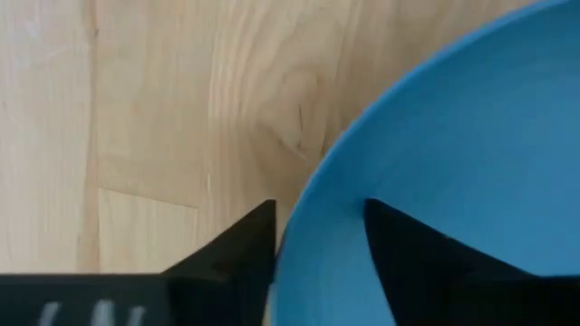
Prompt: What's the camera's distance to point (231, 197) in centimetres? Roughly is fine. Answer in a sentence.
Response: I'd estimate 12 centimetres.

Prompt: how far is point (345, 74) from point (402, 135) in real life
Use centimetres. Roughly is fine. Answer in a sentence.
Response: I get 3 centimetres.

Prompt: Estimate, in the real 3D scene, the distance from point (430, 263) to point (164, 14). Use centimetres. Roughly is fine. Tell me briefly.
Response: About 12 centimetres apart.

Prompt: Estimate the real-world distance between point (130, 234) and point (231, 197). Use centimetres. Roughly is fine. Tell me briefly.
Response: Roughly 5 centimetres.

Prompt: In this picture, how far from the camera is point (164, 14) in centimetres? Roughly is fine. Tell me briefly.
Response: 11 centimetres or so.

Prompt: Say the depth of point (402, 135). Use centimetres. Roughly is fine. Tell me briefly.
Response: Around 10 centimetres.

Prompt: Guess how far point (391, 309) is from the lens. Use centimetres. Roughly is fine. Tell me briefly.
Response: About 8 centimetres.

